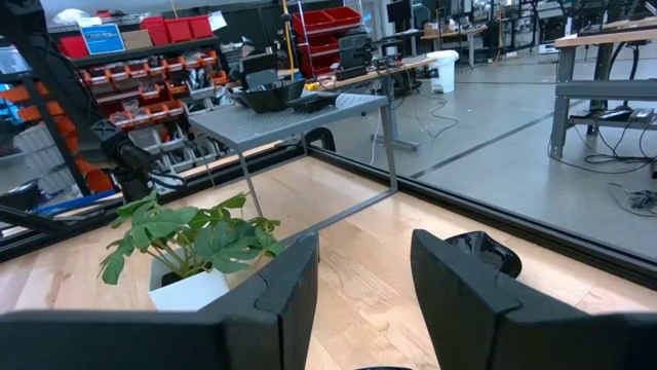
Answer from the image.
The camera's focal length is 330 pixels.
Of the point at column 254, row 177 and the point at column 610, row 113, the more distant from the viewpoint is the point at column 610, row 113.
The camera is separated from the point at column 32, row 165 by 2.16 metres.
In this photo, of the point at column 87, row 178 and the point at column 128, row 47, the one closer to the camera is the point at column 128, row 47.
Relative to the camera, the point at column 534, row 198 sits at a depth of 2.01 metres.
